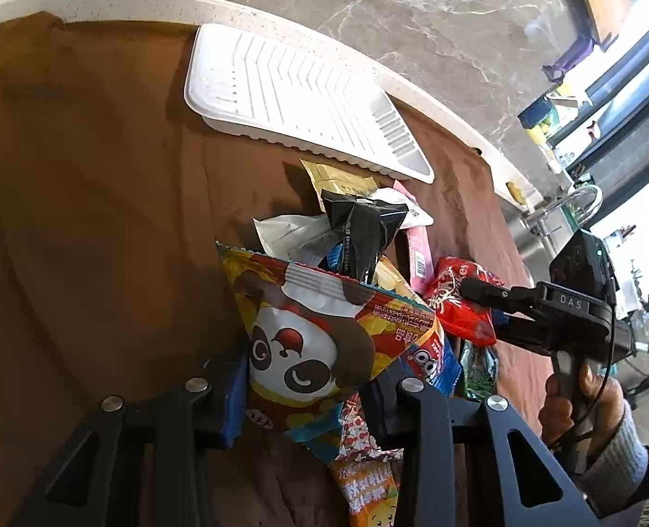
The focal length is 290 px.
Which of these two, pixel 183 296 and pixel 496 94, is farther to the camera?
pixel 496 94

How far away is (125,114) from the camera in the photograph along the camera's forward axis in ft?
0.523

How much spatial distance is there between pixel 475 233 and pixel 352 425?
0.350 m

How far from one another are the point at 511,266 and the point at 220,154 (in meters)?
0.485

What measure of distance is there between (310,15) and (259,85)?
0.132 m

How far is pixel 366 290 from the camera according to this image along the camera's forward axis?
8.5 cm

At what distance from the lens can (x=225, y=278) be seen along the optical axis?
0.160m

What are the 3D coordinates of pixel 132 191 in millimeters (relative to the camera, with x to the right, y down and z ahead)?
(-115, -43, 145)

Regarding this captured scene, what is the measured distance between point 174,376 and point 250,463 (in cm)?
5.9

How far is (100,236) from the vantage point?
0.124 metres

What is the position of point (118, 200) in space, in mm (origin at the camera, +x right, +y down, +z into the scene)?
(-120, -37, 138)

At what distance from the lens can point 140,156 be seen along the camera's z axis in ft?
0.513

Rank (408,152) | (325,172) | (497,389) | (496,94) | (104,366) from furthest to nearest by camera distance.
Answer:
(496,94), (408,152), (497,389), (325,172), (104,366)

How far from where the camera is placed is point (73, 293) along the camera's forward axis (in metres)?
0.105

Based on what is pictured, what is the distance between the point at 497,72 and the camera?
385 millimetres

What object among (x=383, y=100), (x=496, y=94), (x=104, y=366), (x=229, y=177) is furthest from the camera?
(x=496, y=94)

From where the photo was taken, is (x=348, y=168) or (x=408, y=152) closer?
(x=348, y=168)

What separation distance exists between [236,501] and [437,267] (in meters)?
0.246

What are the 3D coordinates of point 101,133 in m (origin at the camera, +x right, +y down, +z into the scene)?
(-0.152, -0.090, 0.143)

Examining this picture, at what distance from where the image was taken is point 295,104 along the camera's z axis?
27.8cm

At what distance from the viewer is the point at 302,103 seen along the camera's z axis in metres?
0.288

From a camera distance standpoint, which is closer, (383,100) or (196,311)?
(196,311)

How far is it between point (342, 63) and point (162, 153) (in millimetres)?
295
